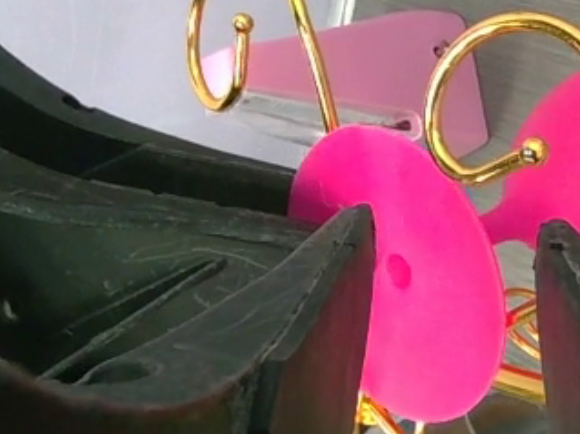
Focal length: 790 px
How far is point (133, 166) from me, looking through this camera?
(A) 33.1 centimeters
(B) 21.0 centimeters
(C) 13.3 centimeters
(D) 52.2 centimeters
B
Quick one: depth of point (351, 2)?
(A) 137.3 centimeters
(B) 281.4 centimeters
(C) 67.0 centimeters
C
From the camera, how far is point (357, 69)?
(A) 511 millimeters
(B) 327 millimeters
A
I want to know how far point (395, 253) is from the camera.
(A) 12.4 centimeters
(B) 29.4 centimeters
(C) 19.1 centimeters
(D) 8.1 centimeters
C
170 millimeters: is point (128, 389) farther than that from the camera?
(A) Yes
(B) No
B
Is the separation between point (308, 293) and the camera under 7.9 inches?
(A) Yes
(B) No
A
